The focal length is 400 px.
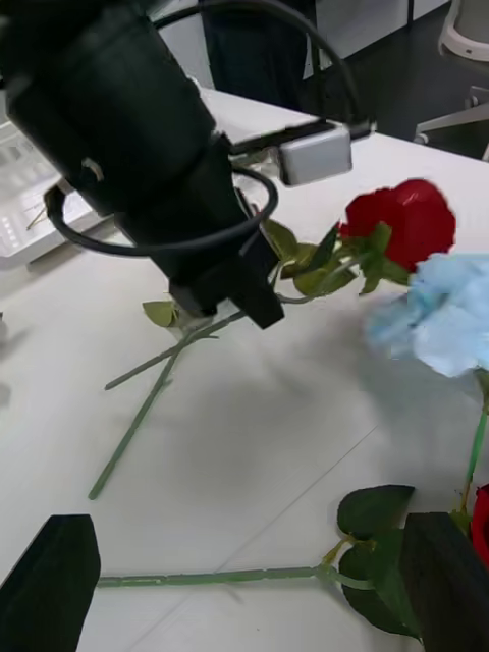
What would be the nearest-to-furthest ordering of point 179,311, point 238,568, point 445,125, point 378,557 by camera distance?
point 378,557 → point 238,568 → point 179,311 → point 445,125

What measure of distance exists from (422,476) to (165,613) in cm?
19.0

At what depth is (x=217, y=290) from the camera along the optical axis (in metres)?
0.234

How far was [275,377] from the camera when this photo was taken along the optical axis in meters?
0.347

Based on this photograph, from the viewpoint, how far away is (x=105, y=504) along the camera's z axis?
0.308 meters

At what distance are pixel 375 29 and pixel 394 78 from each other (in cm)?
57.1

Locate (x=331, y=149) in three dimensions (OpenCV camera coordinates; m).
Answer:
(0.055, -0.106, 0.237)

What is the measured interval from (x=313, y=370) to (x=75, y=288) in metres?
0.323

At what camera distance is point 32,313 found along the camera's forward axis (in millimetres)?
492

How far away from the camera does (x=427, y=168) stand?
489 millimetres

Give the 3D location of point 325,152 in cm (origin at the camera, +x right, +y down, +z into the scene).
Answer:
(5.1, -10.5, 23.8)

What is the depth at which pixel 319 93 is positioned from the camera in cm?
178.3

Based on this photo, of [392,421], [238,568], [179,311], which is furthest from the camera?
[179,311]

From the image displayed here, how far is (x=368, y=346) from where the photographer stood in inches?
13.56

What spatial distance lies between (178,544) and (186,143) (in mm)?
259

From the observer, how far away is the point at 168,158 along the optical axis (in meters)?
0.211

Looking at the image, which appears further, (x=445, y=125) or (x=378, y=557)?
(x=445, y=125)

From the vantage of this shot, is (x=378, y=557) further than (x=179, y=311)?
No

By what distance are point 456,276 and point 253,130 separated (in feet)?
1.830

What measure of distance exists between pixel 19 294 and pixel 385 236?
462 mm

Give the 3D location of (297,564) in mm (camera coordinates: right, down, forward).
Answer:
(37, 151, 253)

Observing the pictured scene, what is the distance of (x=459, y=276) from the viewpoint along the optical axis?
0.219 m

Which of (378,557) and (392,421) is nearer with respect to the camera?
(378,557)
